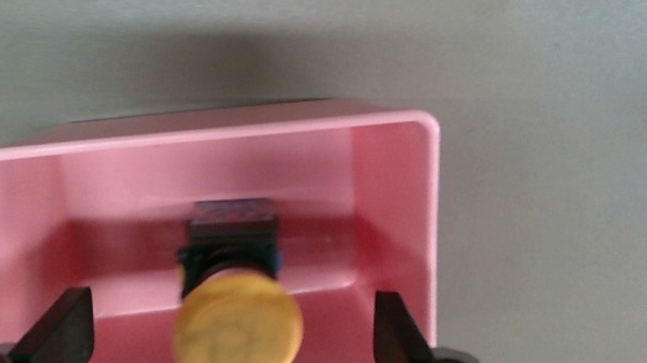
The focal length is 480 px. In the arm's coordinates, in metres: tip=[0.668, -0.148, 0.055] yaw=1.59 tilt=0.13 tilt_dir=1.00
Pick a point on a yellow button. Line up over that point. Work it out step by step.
Yellow button: at (238, 331)
Where the gripper would land: (238, 302)
Gap right in the picture ≈ -0.002 m
Gap up in the picture ≈ 0.007 m (as if seen from straight overhead; perspective puts the point's pixel below the landing spot)
Picture right, in the arm's axes = (cos(yaw), sin(yaw)) = (cos(1.59), sin(1.59)) = (-0.019, 1.000)
Picture up, in the arm's axes = (-sin(yaw), cos(yaw)) = (-1.000, -0.019)
Move = gap right * picture right + gap up * picture up = -0.002 * (-0.019, 1.000) + 0.007 * (-1.000, -0.019) = (-0.007, -0.002) m
Target = tip + move = (0.668, -0.148) + (-0.007, -0.002) = (0.661, -0.150) m
Length of the move = sqrt((-0.007)^2 + (-0.002)^2) = 0.007 m
Already lined up (within 0.02 m)? 0.007 < 0.02, so yes
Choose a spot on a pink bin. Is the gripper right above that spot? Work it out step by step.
Pink bin: at (193, 128)
Where the gripper would land: (238, 302)
Gap right in the picture ≈ -0.013 m
Gap up in the picture ≈ 0.060 m
Picture right, in the arm's axes = (cos(yaw), sin(yaw)) = (cos(1.59), sin(1.59)) = (-0.019, 1.000)
Picture up, in the arm's axes = (-sin(yaw), cos(yaw)) = (-1.000, -0.019)
Move = gap right * picture right + gap up * picture up = -0.013 * (-0.019, 1.000) + 0.060 * (-1.000, -0.019) = (-0.060, -0.014) m
Target = tip + move = (0.668, -0.148) + (-0.060, -0.014) = (0.608, -0.162) m
Length of the move = sqrt((-0.060)^2 + (-0.014)^2) = 0.062 m
Lined up (within 0.02 m)? 0.062 >= 0.02, so no
